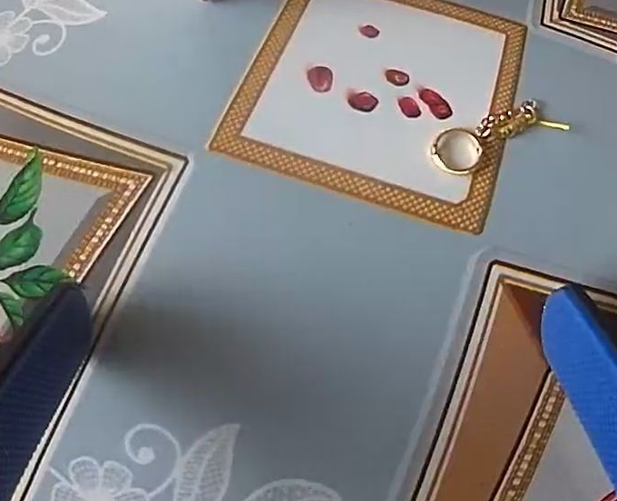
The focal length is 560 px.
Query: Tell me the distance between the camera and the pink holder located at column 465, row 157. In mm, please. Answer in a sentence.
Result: I can't find the pink holder in this picture.
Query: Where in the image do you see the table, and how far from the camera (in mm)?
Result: column 219, row 258, 122 mm
